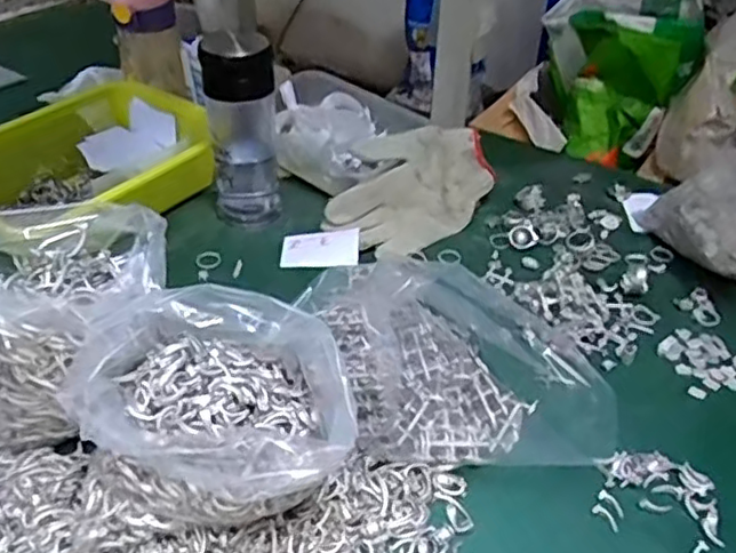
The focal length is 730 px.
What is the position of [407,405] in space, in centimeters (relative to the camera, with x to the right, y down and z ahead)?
(2.8, 9.3, 52.5)

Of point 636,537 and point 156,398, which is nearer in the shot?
point 156,398

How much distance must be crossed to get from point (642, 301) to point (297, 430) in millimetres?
362

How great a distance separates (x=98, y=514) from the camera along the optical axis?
44.4 cm

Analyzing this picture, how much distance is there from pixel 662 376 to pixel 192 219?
1.565 feet

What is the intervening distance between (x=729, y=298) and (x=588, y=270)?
124 mm

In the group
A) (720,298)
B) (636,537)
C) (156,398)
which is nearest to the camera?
(156,398)

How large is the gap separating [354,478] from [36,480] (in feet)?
0.690

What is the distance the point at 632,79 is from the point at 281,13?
1620 millimetres

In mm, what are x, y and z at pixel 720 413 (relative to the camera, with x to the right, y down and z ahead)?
(275, 106, 568)

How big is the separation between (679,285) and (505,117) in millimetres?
1006

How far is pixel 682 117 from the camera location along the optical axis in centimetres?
148.2

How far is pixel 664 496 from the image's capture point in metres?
0.495

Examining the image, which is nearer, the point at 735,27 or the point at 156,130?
the point at 156,130

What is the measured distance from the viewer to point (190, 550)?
0.445m

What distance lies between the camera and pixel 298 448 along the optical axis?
43.4 centimetres

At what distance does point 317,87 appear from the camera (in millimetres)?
879

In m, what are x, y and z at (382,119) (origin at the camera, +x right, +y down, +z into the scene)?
(0.016, -0.181, 0.840)

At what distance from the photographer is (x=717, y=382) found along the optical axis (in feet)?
1.904

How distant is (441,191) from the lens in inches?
29.64

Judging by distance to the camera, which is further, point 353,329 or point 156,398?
point 353,329

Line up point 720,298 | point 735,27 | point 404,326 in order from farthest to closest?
point 735,27
point 720,298
point 404,326

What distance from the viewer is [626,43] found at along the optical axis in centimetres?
150.7
